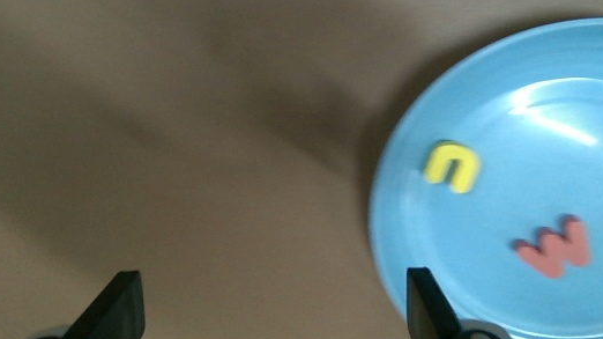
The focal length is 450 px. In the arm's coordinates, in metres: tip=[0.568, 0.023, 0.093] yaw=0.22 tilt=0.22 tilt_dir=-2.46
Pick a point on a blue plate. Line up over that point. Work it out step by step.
Blue plate: pixel (525, 178)
Spot straight below the gripper: (317, 181)
Offset right in the picture: about 0.109 m
Offset up in the picture: about 0.010 m
Picture right, in the arm's axes = (cos(yaw), sin(yaw)) = (cos(0.22), sin(0.22)) = (0.976, 0.218)
Picture up, in the arm's axes = (-sin(yaw), cos(yaw)) = (-0.218, 0.976)
Move = offset right * picture right + offset up * picture up = 0.109 * (0.976, 0.218) + 0.010 * (-0.218, 0.976) = (0.104, 0.034) m
New position = tip + move = (0.568, 0.023) + (0.104, 0.034) = (0.672, 0.057) m
Distance to move = sqrt(0.104^2 + 0.034^2) = 0.109 m
Lined up already (within 0.02 m)? 0.109 >= 0.02, so no
